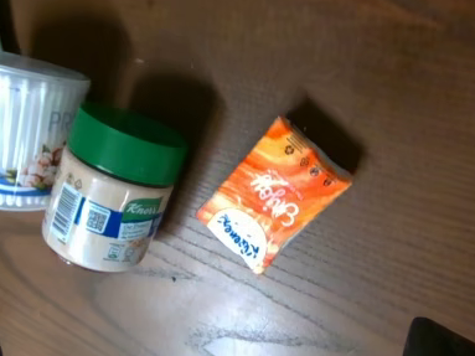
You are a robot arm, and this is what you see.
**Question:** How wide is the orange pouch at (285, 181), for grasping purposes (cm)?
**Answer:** 4.7 cm

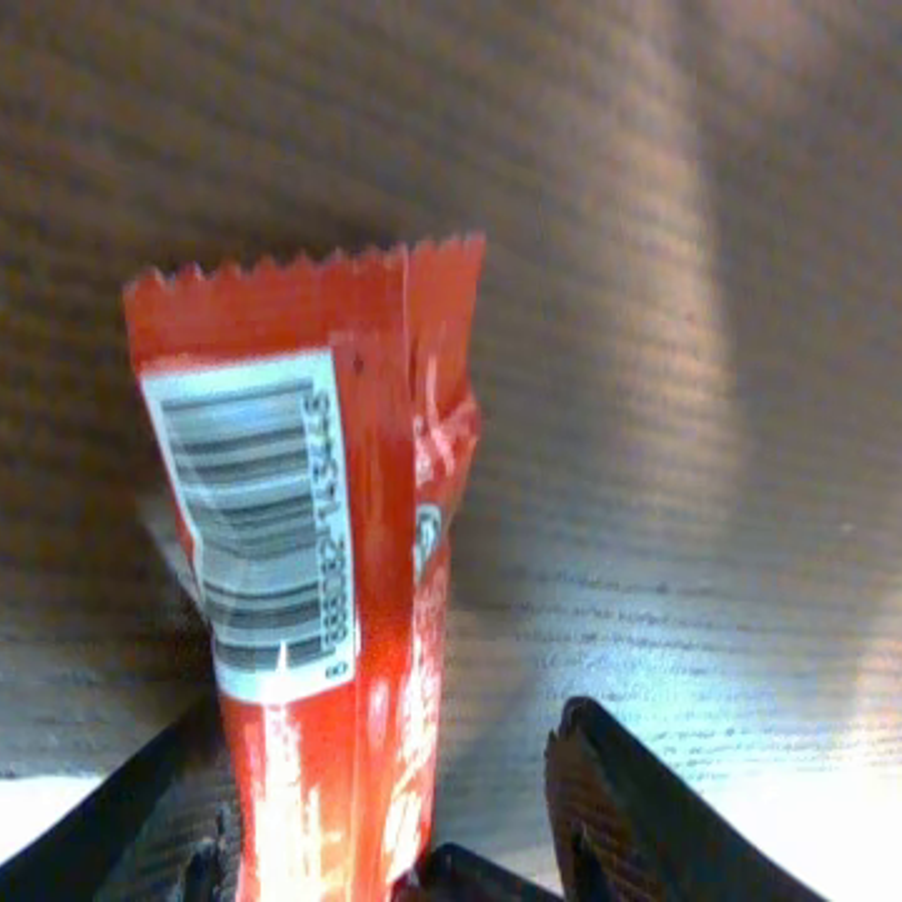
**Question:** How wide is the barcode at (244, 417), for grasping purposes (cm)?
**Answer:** 1.4 cm

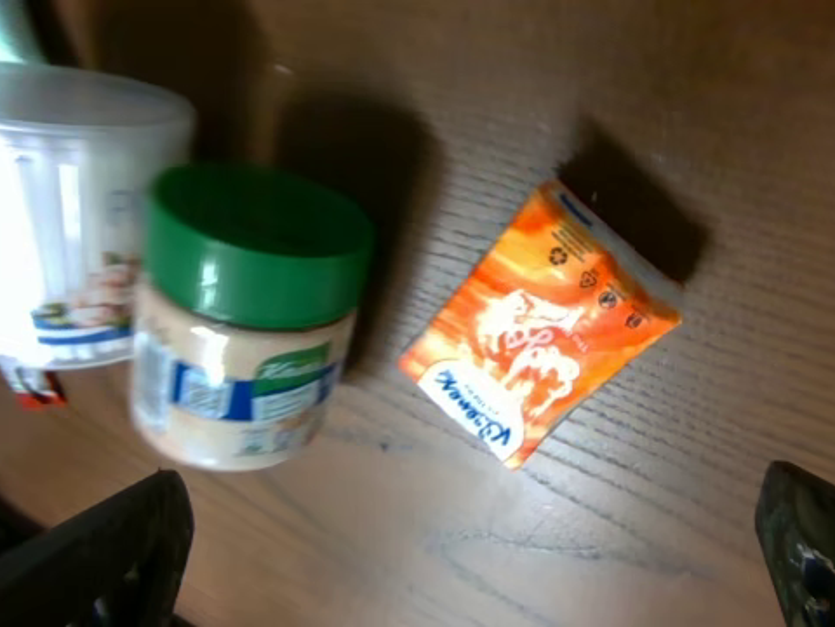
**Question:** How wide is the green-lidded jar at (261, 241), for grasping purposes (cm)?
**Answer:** 6.1 cm

